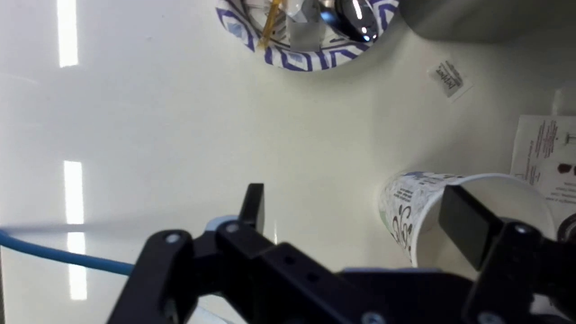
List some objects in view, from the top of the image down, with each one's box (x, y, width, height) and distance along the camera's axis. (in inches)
- patterned paper bowl: [216, 0, 182, 72], 10.1 in
- white paper cup: [378, 171, 177, 108], 8.7 in

